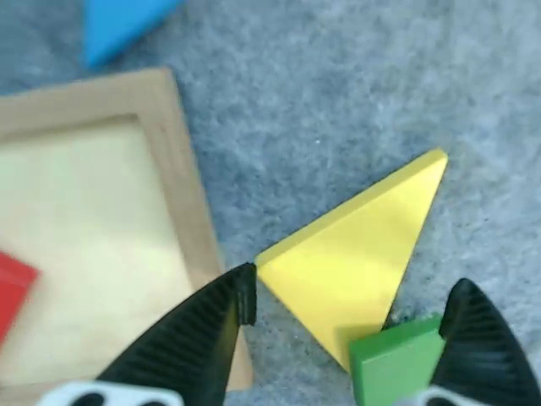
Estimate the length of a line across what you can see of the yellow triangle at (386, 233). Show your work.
Real span ≈ 6.3 cm
Edges: (297, 317), (437, 187)
Span in the image = √((437 − 297)² + (317 − 187)²) = 191 px
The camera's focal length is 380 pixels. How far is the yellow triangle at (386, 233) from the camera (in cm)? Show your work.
Depth = focal length × real span / span in the image = 380 × 6.3 / 191 = 12.5 cm
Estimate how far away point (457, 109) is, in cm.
11.1
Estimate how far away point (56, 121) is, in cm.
10.4
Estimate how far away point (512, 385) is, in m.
0.075
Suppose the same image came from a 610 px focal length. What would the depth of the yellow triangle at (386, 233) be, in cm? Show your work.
Depth = focal length × real span / span in the image = 610 × 6.3 / 191 = 20.1 cm
